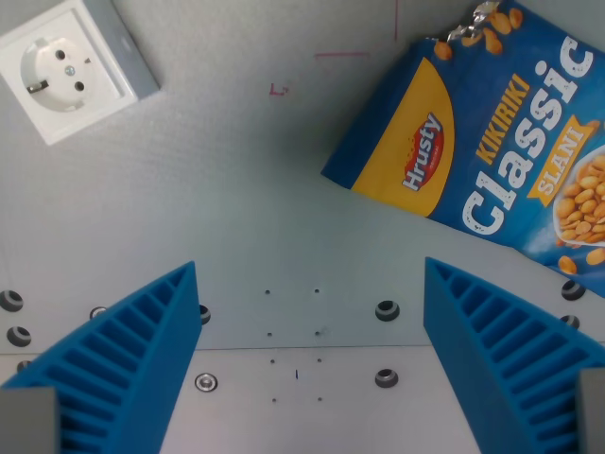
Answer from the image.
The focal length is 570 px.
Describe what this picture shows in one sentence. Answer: A gripper with two blue ribbed fingers is held over a grey metal surface with holes in it, with a white power socket and a blue and yellow bag of peanuts lying on it.
From where this photo was taken, how far away is the blue Hrusty Kikiriki peanut bag at (492, 142) (mm)? Tell me briefly. Answer: 405 millimetres or so.
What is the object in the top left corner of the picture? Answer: It is a white power socket.
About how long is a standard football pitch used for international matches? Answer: It is about 100 to 110 metres long.
Is it more than 700 millimetres from the camera to the point at (378, 34)? (yes/no) Answer: no
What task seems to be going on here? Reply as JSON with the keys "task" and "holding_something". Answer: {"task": "the open gripper is over a work surface, possibly about to pick up an item", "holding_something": false}
is the grey metal table at (284, 189) behind the white wall socket at (71, 66) depth-wise
(yes/no) Answer: yes
What's the straight distance from the point at (163, 242) over to the grey metal table at (284, 189) (mm)? Tell me briefly. Answer: 114 millimetres
